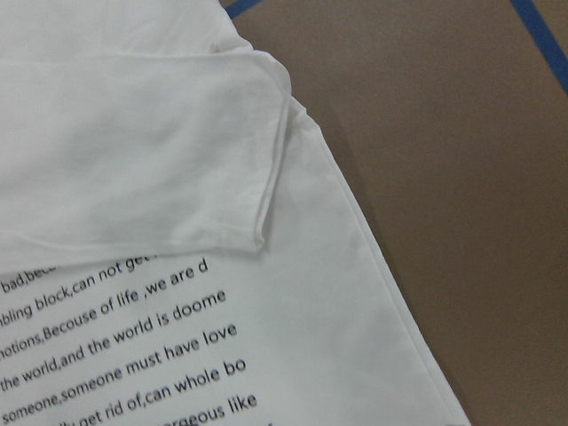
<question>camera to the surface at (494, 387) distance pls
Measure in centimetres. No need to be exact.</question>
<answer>23 cm</answer>
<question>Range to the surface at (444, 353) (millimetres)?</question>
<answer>233 mm</answer>
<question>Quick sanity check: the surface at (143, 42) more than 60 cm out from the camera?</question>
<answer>no</answer>
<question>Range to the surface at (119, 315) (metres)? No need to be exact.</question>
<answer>0.28 m</answer>
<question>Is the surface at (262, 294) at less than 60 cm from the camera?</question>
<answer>yes</answer>
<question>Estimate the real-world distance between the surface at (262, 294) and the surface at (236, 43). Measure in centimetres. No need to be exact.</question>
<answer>16 cm</answer>
